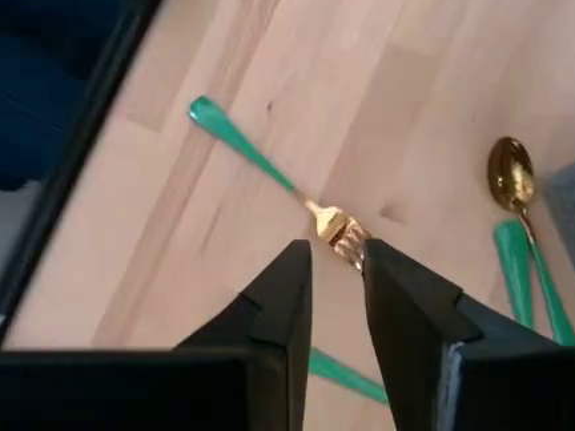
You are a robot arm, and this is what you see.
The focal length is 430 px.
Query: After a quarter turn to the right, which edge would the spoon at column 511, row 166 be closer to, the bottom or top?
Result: bottom
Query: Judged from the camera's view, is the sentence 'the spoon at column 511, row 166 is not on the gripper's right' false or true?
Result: false
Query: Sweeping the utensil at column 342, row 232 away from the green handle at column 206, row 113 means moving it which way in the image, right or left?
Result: right
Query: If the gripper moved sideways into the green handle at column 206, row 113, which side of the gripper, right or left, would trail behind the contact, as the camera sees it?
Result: right
